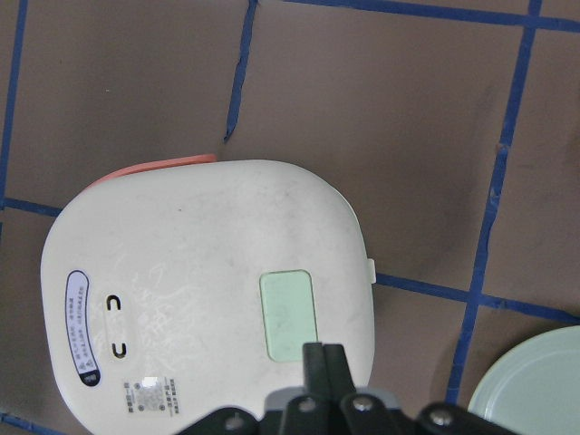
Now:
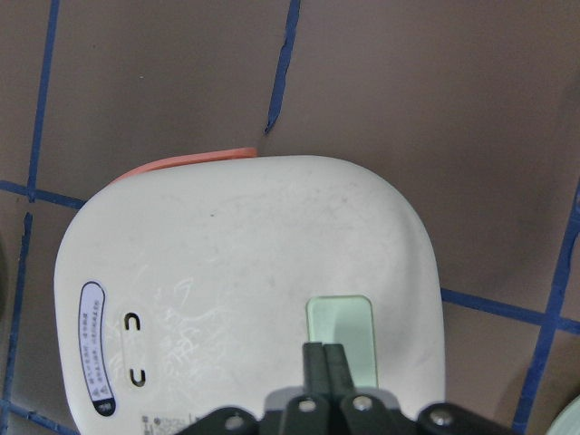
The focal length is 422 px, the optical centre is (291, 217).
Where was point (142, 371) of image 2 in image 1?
[123, 344]
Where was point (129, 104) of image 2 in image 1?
[96, 116]
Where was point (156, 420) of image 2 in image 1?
[136, 385]
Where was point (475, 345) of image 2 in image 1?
[413, 322]
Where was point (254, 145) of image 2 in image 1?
[214, 151]
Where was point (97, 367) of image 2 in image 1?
[83, 344]
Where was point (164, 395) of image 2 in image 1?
[142, 363]
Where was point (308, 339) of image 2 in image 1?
[262, 308]
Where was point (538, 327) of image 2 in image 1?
[464, 304]
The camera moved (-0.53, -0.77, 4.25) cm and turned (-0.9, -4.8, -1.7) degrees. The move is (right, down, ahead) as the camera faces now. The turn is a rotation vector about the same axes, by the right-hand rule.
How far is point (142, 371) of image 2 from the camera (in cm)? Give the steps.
In image 1: (123, 344)
Lens distortion: small
Without the rotation = (123, 344) rotated by (0.9, 4.8, 1.7) degrees = (160, 329)
Disparity in y = 329 - 371 = -42 px
Pixels from centre = 329 - 217 = 112 px
Depth = (focal length * move down - pixels from centre * move ahead) / disparity = (422 * (-0.77) - 112 * 4.25) / (-42) = (-324.94 - 476) / (-42) = -800.94 / (-42) = 19.1 cm
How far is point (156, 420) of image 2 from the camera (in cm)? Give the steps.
In image 1: (136, 385)
Lens distortion: small
Without the rotation = (136, 385) rotated by (0.9, 4.8, 1.7) degrees = (171, 369)
Disparity in y = 369 - 420 = -51 px
Pixels from centre = 369 - 217 = 152 px
Depth = (focal length * move down - pixels from centre * move ahead) / disparity = (422 * (-0.77) - 152 * 4.25) / (-51) = (-324.94 - 646) / (-51) = -970.94 / (-51) = 19.0 cm
